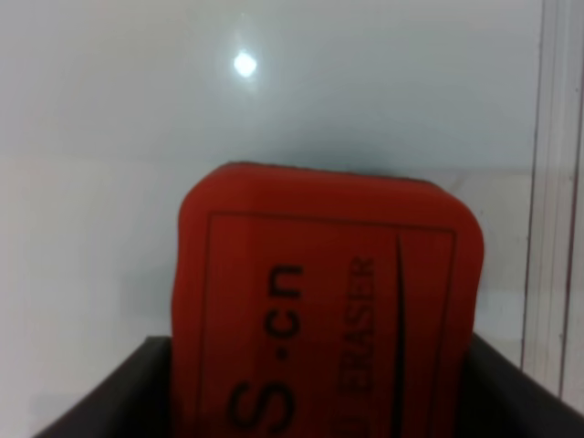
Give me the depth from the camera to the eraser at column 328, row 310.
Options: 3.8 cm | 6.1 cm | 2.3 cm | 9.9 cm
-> 9.9 cm
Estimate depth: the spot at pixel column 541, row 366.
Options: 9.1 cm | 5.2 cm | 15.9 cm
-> 15.9 cm
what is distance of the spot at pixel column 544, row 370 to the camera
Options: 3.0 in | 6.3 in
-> 6.3 in
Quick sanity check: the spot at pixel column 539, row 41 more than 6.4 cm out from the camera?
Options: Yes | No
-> Yes
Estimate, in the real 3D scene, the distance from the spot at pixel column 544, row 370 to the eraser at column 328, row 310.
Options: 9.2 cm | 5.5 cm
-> 9.2 cm
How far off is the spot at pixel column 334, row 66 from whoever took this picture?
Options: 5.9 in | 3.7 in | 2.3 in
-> 5.9 in
